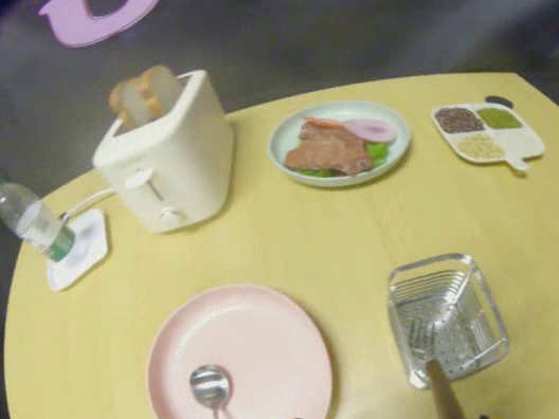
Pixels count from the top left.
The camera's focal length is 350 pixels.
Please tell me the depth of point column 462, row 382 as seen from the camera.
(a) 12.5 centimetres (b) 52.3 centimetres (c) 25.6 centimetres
(c) 25.6 centimetres
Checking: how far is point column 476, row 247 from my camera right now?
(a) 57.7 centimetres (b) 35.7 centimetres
(b) 35.7 centimetres
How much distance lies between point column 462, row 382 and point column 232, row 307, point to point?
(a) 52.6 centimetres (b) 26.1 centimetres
(b) 26.1 centimetres
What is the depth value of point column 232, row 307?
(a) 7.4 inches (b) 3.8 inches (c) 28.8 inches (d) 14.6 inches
(d) 14.6 inches
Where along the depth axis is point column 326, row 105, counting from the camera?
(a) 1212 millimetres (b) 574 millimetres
(b) 574 millimetres
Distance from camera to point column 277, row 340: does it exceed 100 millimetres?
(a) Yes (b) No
(a) Yes
